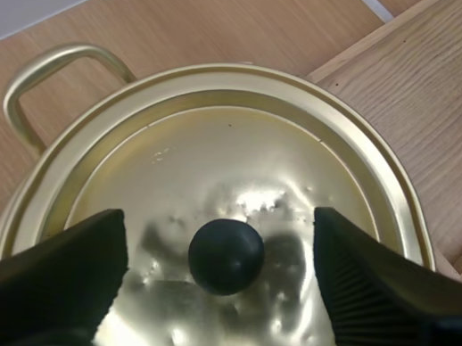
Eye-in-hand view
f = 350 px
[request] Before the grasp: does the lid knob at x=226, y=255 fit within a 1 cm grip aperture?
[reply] No
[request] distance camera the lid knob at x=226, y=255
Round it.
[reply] Around 11 cm
